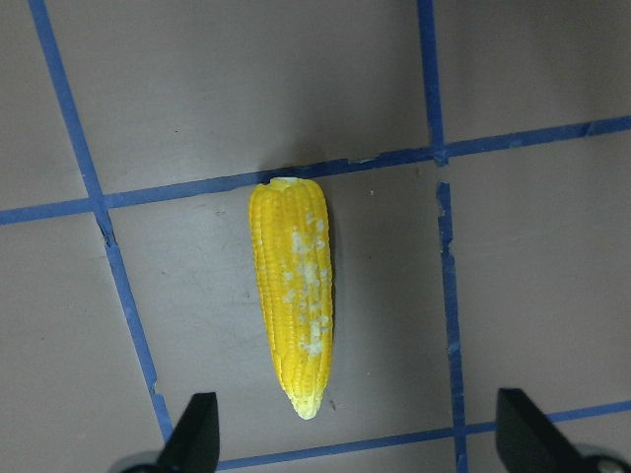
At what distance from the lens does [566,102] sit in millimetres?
307

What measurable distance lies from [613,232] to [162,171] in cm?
32.7

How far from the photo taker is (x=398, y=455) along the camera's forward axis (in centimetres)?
40.3

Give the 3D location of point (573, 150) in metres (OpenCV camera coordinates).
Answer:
(0.172, -0.059, 0.318)

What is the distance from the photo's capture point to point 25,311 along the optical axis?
0.345 m

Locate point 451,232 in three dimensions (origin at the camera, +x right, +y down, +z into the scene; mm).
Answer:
(93, -3, 335)

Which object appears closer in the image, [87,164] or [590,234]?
[87,164]

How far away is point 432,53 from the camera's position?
0.294 m

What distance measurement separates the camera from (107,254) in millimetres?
333

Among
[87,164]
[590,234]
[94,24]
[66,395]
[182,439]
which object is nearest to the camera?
[182,439]

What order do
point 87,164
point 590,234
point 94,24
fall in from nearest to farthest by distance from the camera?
point 94,24
point 87,164
point 590,234

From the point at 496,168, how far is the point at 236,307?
8.44 inches

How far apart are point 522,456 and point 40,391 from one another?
0.380 meters

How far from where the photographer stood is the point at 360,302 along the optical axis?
1.156 feet

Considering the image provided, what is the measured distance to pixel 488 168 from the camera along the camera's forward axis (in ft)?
1.051

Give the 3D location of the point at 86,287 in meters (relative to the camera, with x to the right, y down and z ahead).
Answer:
(-0.175, 0.038, 0.340)

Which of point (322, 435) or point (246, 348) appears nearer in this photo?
point (246, 348)

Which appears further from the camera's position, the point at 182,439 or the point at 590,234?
the point at 590,234

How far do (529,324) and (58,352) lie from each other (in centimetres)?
36.9

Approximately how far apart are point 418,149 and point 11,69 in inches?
10.48

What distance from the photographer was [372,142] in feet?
1.024

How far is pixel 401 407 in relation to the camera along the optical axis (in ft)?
1.266

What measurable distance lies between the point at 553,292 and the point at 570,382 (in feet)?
0.292
